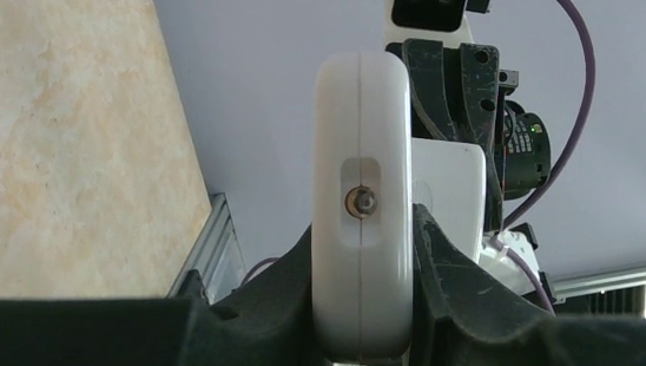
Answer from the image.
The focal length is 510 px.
Let me know the depth of point (399,119). -> roughly 3.4 in
Estimate, in the real 3D scene, the distance from point (91,98) to point (188,148). -> roughly 10.2 in
Estimate the real-world distance between point (399,119) and point (86,17). -> roughly 21.5 in
how far is point (190,10) from point (430,128) in real life -> roughly 25.6 in
the depth at point (188,148)? -> roughly 30.9 in
